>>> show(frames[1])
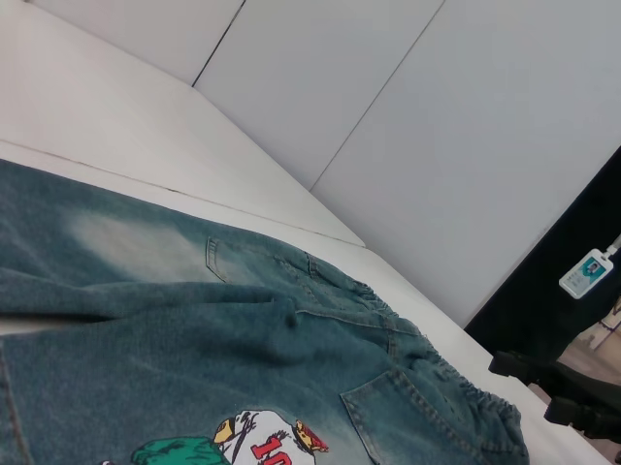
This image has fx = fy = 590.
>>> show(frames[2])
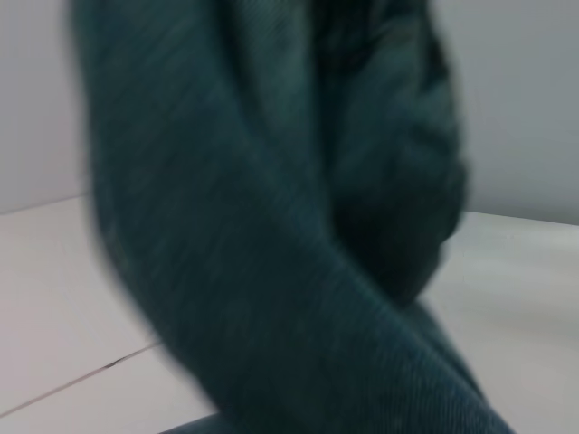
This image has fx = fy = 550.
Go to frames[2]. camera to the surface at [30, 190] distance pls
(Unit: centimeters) 88.5cm.
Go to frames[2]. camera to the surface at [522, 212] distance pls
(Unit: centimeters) Depth: 65.6cm.
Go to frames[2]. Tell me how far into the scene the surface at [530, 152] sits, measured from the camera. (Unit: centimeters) I'd estimate 63.5cm.
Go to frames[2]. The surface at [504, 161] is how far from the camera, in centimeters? That's 65.5cm.
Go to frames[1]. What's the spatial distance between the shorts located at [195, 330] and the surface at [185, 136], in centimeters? I'd say 56.7cm.
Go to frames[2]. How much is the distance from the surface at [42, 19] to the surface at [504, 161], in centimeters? 69.9cm
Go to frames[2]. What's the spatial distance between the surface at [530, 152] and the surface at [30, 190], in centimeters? Close to 73.0cm.
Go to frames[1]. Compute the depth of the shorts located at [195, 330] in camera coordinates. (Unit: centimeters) That's 35.2cm.
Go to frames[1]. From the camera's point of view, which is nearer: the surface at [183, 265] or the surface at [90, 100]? The surface at [183, 265] is in front.
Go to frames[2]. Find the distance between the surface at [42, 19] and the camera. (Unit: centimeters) 85.0cm.
